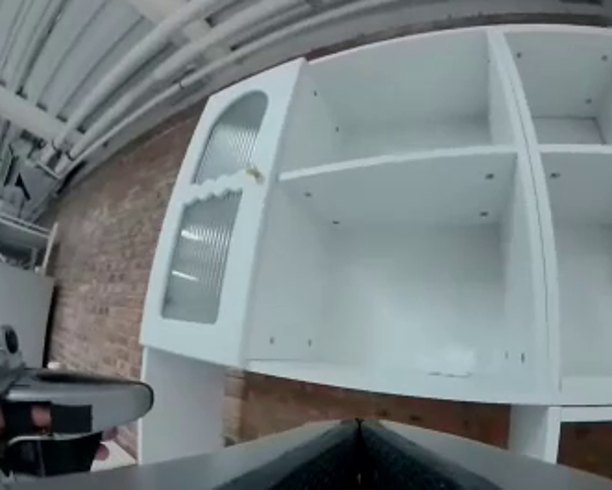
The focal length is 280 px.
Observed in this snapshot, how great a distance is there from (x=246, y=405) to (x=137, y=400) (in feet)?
2.12

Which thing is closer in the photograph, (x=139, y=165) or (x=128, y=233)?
(x=128, y=233)

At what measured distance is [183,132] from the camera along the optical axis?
1.51 meters

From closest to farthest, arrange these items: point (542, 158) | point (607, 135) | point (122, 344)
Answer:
point (542, 158) < point (607, 135) < point (122, 344)

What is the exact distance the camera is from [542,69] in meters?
0.42

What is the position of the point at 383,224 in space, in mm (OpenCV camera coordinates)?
(168, -47, 598)

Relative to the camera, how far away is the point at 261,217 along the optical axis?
1.530 ft

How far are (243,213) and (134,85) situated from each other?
165.0 cm

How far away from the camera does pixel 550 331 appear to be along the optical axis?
8.67 inches

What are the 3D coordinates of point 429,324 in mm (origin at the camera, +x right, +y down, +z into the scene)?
(242, 155, 499)

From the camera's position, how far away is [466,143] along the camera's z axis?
59.8 centimetres

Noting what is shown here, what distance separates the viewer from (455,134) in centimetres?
62.0

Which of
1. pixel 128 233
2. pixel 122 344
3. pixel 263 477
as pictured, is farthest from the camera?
pixel 128 233

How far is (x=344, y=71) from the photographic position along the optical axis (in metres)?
0.60

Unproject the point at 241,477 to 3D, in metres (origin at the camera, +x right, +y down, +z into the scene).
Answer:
(-0.020, 0.060, 0.060)

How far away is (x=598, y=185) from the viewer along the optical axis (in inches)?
11.69

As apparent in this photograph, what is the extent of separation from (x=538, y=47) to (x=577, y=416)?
0.64 meters

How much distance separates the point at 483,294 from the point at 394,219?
24.1cm

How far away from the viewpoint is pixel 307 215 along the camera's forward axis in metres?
0.59

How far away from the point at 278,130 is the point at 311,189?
132mm

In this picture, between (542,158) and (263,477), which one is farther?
(542,158)

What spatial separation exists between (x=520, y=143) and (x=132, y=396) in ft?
1.67
